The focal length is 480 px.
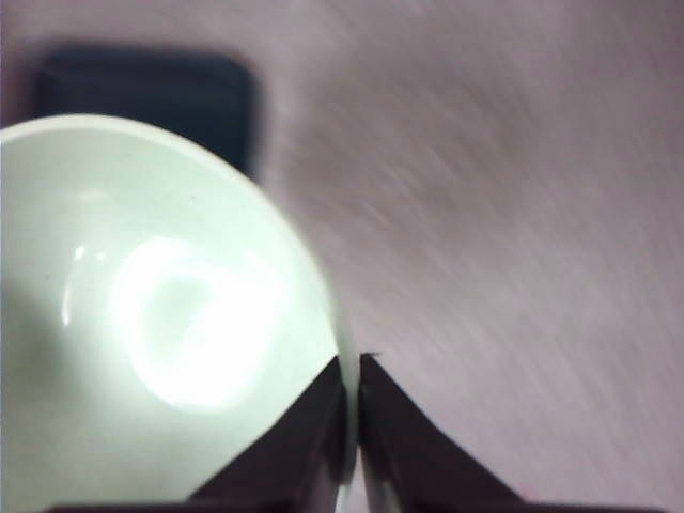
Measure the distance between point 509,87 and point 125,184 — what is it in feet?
0.673

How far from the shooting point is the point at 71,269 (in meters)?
0.146

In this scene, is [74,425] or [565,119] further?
[565,119]

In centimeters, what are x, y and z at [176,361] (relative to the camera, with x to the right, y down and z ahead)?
(-5.6, 3.4, 15.5)

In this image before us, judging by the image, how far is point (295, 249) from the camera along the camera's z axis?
0.115m

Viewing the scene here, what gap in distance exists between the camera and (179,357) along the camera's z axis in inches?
6.11

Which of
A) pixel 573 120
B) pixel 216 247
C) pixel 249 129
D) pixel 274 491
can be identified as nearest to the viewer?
pixel 274 491

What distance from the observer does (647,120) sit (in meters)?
0.244

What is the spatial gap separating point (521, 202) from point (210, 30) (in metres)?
0.210

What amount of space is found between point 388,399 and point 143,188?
3.42 inches

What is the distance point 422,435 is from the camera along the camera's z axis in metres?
0.084

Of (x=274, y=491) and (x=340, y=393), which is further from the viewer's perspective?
(x=340, y=393)

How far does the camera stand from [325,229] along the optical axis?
280 mm

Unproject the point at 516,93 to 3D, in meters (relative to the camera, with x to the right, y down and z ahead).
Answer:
(0.088, -0.086, 0.258)

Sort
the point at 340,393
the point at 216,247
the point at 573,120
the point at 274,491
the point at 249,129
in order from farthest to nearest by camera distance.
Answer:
the point at 249,129, the point at 573,120, the point at 216,247, the point at 340,393, the point at 274,491

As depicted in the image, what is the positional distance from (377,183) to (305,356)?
156 mm

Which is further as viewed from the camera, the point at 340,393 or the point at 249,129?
the point at 249,129

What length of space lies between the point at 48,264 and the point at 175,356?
0.046 metres

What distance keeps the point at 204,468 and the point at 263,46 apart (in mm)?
236

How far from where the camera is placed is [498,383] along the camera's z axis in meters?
0.260

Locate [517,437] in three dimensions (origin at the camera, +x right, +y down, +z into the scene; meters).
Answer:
(0.088, 0.097, 0.258)

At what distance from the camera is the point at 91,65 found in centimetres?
30.8

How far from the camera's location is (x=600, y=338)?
0.249 meters
